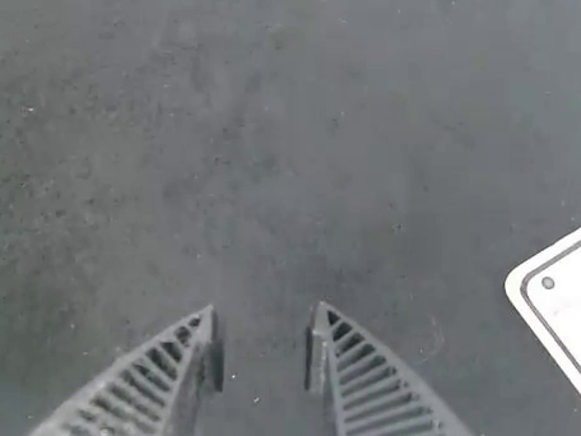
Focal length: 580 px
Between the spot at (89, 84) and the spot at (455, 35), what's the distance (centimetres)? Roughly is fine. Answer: ~16 centimetres
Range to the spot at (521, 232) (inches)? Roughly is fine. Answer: It's roughly 9 inches from the lens.
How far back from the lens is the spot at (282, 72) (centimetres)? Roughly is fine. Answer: 25 centimetres from the camera.
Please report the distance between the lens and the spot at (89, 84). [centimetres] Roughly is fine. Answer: It's roughly 24 centimetres from the lens.
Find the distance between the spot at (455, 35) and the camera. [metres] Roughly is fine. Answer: That's 0.26 metres.
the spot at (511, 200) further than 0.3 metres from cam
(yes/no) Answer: No.
